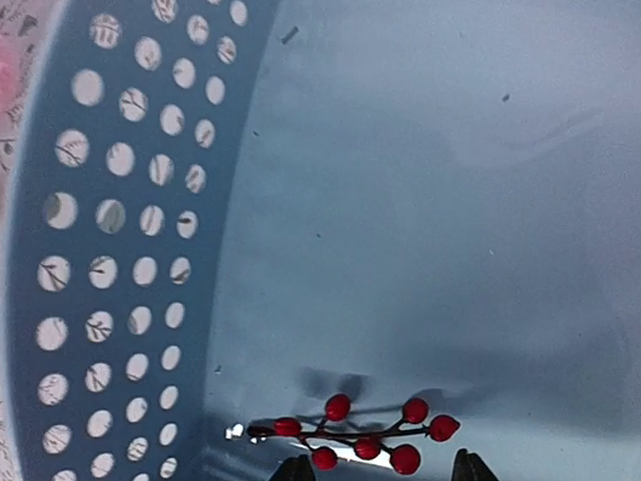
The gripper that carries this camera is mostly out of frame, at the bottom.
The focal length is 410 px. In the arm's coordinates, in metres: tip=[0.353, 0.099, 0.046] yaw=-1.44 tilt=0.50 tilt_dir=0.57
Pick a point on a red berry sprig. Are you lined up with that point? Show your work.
Red berry sprig: pixel (364, 435)
Going straight down, the gripper lands at: (403, 425)
Offset right in the picture ≈ -0.014 m
Offset up in the picture ≈ -0.004 m
Picture right, in the arm's axes = (cos(yaw), sin(yaw)) = (cos(-1.44), sin(-1.44)) = (0.130, -0.991)
Picture up, in the arm's axes = (-sin(yaw), cos(yaw)) = (0.991, 0.130)
Move = offset right · picture right + offset up · picture up = -0.014 · (0.130, -0.991) + (-0.004) · (0.991, 0.130) = (-0.006, 0.013) m
New position = tip + move = (0.353, 0.099) + (-0.006, 0.013) = (0.347, 0.112) m
Length of the move = √((-0.006)² + 0.013²) = 0.014 m
Lined up (within 0.02 m)? 0.014 < 0.02, so yes
